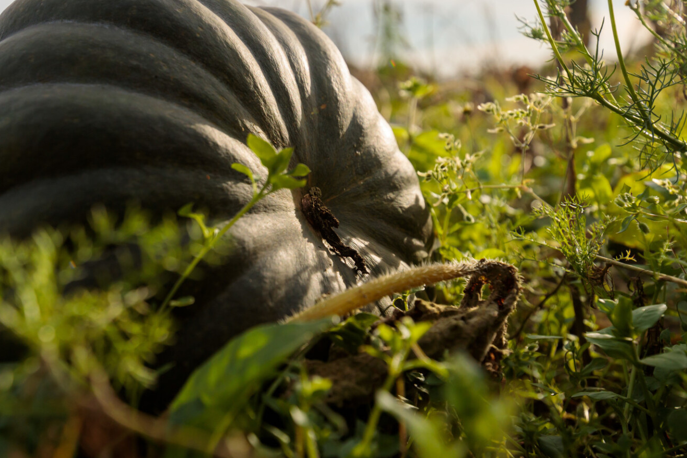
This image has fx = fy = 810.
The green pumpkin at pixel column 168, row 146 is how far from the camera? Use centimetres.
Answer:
~43.4cm
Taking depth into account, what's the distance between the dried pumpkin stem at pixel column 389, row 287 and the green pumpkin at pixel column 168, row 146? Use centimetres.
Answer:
~13.7cm
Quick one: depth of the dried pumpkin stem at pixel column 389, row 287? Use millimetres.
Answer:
~400mm
